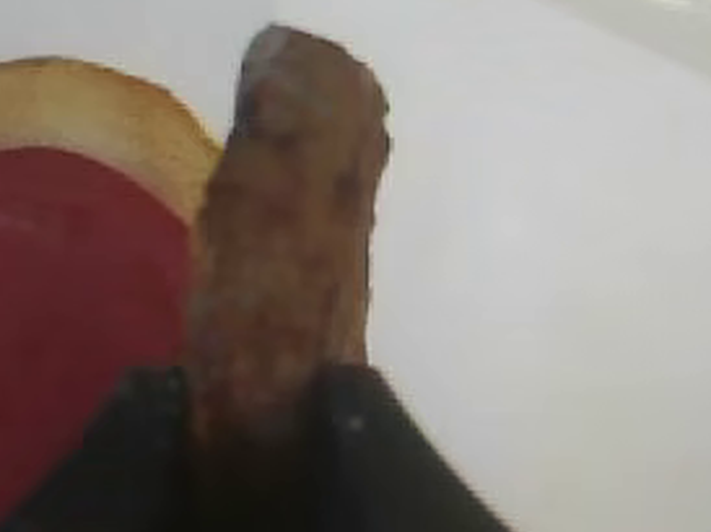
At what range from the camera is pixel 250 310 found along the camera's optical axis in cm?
11.4

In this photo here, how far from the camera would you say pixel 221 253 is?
115mm

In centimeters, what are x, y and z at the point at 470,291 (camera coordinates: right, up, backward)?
(2.4, -0.5, -26.9)

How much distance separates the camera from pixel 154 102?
239mm

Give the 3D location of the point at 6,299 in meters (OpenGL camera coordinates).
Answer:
(-0.062, -0.006, -0.223)

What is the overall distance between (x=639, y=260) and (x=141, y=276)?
110 millimetres

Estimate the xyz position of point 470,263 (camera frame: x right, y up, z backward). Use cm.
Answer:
(2.4, 0.1, -26.9)

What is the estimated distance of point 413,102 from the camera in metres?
0.267

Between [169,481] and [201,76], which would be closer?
[169,481]

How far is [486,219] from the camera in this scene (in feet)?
0.885

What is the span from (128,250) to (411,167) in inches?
2.68

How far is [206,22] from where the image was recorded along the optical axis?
258 millimetres

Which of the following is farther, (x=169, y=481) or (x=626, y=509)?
(x=626, y=509)

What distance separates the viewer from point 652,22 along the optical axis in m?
0.277

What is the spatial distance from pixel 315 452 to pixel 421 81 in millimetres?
168

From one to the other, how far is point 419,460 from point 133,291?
0.453 feet

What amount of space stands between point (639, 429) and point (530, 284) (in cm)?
3.9

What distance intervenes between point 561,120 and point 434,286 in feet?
0.148

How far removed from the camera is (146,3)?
0.256 m

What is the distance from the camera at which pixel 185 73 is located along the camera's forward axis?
25.7 centimetres
